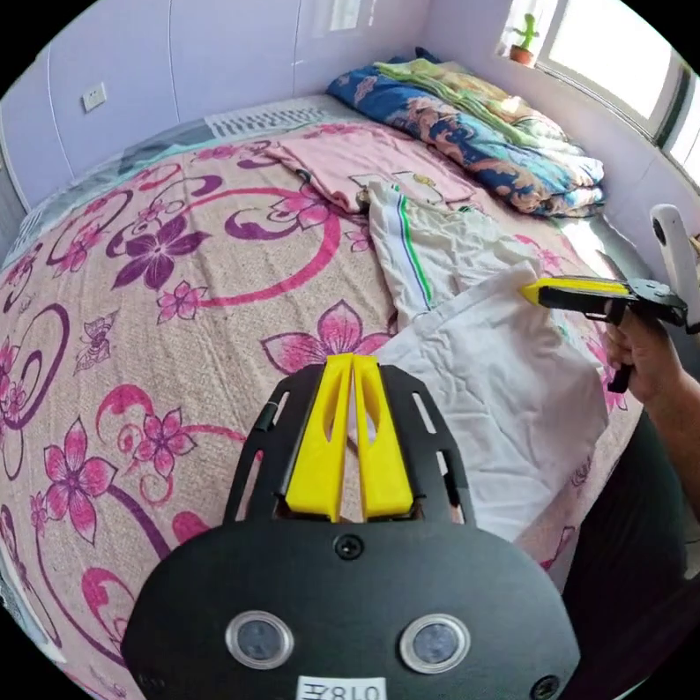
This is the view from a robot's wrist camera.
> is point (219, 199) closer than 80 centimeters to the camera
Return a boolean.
true
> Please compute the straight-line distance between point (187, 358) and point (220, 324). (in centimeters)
4.9 centimeters
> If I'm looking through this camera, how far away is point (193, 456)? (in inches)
6.9 inches
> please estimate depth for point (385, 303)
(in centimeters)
27.2 centimeters
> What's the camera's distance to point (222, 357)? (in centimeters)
22.1 centimeters
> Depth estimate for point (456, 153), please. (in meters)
0.493 meters
